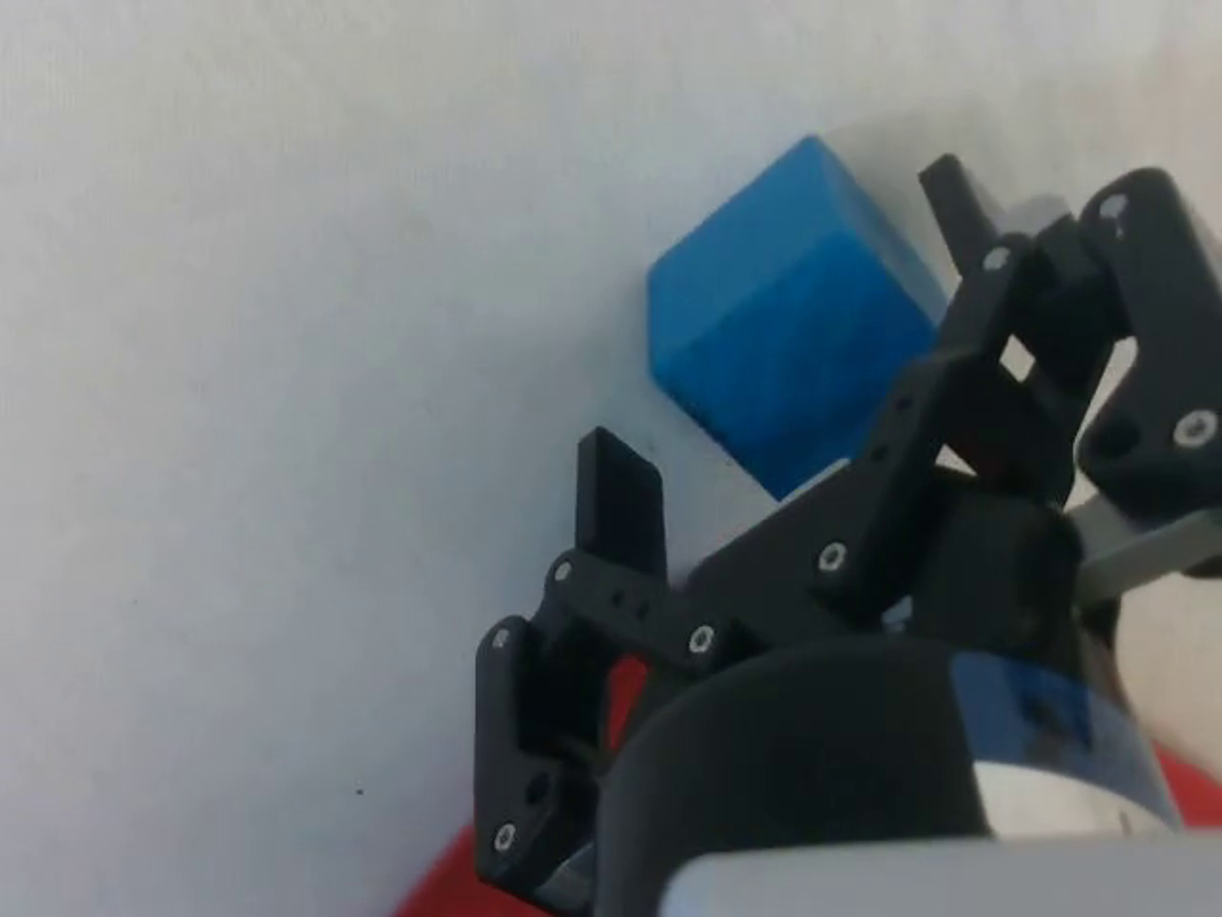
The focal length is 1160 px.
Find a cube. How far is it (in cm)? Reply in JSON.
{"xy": [793, 342], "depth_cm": 23.4}
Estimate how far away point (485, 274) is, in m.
0.28
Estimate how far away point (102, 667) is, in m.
0.36
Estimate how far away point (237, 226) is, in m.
0.27
